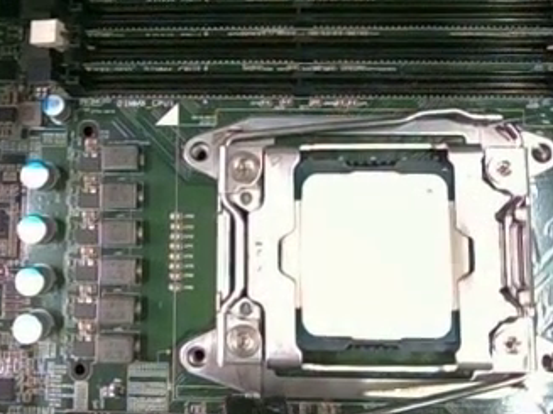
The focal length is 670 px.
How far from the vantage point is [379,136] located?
18.5cm

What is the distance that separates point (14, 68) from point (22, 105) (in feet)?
0.04

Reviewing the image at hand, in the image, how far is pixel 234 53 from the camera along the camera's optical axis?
18.6 cm

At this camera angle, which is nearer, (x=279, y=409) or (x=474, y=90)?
(x=279, y=409)

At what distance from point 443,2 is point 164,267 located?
108 millimetres

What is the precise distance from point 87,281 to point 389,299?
0.267 feet

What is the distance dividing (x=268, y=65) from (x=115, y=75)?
0.04m

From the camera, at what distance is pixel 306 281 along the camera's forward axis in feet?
0.59

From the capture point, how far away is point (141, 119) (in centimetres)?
18.7

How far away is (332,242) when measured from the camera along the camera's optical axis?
0.18 m

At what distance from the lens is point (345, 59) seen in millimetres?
189

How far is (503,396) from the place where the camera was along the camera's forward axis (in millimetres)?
184

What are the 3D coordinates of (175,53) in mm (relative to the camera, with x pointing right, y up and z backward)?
(-29, 44, -186)

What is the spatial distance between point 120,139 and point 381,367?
0.09 metres

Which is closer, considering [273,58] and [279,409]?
[279,409]

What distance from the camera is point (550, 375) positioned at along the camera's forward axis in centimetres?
18.5

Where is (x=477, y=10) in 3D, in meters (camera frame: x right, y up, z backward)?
(0.056, 0.055, -0.189)

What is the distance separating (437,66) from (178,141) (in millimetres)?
76

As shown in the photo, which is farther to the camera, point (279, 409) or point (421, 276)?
point (421, 276)

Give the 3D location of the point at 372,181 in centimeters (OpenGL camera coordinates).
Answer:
(2.5, 0.7, -18.0)

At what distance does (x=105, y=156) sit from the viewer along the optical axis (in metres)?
0.18
